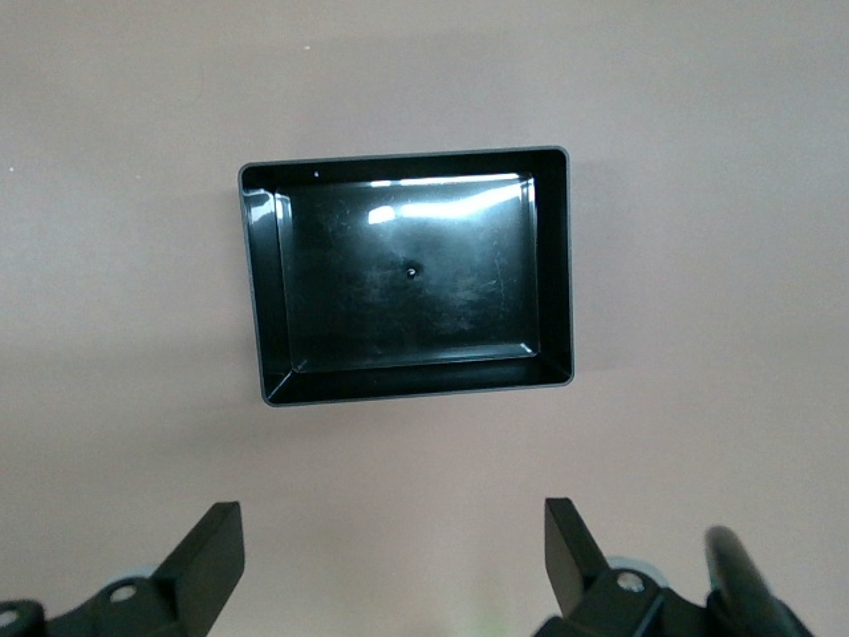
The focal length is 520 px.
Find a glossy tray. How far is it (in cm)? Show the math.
Pixel: (411, 272)
Endpoints: (252, 285), (568, 265)
Size in the image = sqrt((568 - 252)^2 + (285 - 265)^2) = 317 px
True size ≈ 33.7 cm
Distance = focal length * true size / size in the image = 520 * 33.7 / 317 = 55.3 cm
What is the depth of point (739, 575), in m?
0.153
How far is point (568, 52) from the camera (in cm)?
57.4
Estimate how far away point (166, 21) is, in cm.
55.6
